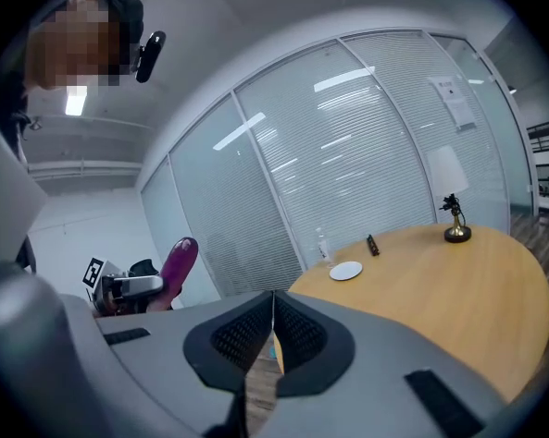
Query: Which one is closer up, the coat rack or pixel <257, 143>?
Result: no coat rack in view
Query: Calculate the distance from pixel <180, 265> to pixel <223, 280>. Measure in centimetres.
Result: 143
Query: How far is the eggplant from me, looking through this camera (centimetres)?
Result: 20
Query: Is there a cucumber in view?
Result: no
